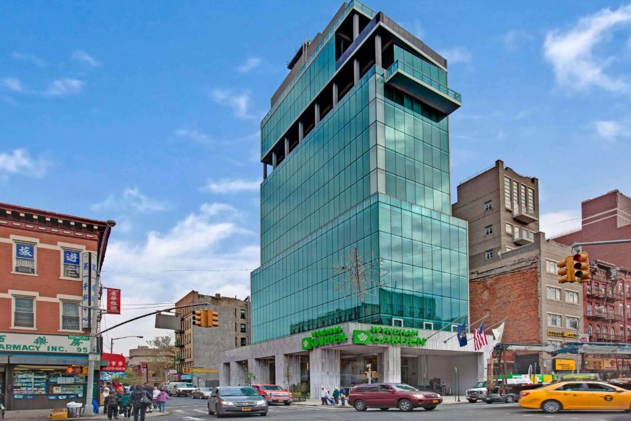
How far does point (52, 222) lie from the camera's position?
38.4m

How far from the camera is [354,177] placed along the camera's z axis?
63656mm

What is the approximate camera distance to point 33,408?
120 feet

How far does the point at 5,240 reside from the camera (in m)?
36.6

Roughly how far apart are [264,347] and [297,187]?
2086 cm

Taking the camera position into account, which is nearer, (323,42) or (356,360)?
(356,360)

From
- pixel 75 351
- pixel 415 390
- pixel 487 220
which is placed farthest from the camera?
pixel 487 220

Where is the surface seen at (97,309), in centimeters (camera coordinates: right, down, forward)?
(-1206, 549, 3356)

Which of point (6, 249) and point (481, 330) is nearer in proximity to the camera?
point (6, 249)

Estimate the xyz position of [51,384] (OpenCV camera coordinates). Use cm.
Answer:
(-1629, 1072, 3741)

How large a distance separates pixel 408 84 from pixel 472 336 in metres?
26.6

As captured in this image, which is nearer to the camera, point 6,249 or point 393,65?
point 6,249

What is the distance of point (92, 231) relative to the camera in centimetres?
4031

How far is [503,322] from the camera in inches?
2427

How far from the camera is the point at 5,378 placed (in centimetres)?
3575

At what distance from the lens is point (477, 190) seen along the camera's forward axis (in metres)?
79.6

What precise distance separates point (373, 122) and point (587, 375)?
35.1 meters

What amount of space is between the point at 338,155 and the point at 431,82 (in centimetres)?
1309

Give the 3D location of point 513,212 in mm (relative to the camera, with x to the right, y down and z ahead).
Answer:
(24880, 310, 76125)

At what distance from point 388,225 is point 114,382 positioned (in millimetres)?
28892

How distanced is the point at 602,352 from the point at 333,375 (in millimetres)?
22978

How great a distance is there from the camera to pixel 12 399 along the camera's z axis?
35.9 m

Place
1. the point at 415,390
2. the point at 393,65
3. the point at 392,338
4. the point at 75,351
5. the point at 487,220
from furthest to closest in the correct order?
the point at 487,220 > the point at 393,65 > the point at 392,338 > the point at 75,351 > the point at 415,390
